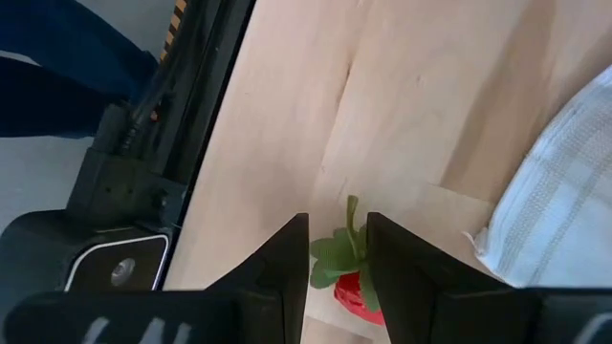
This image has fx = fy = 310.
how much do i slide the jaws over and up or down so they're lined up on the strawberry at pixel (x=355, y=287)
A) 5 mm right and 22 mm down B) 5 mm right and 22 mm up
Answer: A
